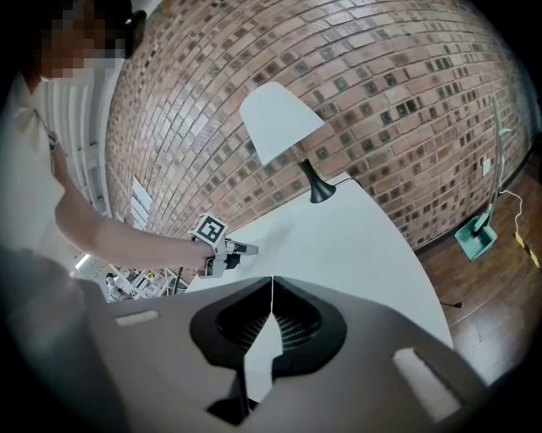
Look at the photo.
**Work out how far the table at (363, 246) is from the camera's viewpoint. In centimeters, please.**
Roughly 19.2 cm.

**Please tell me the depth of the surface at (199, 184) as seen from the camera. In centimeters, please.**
Roughly 65.4 cm.

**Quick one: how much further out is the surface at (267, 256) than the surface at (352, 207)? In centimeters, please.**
Roughly 7.6 cm.

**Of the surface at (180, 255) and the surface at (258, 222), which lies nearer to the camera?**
The surface at (180, 255).

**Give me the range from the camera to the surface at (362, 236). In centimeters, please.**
Roughly 20.8 cm.

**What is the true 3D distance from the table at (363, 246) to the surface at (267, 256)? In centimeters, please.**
Roughly 24.7 cm.

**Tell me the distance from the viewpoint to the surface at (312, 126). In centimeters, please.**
Roughly 25.1 cm.

